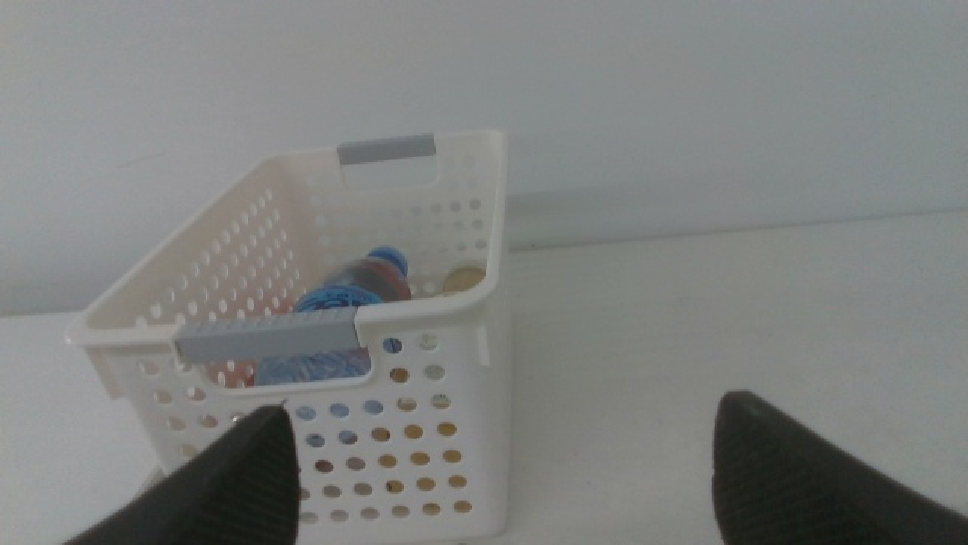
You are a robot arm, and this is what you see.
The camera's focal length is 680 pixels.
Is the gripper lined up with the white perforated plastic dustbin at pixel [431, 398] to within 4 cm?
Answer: No
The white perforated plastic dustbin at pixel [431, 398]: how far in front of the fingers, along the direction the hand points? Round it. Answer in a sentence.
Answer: Along the tool axis, the white perforated plastic dustbin at pixel [431, 398] sits beyond the tool tip by 15 cm.
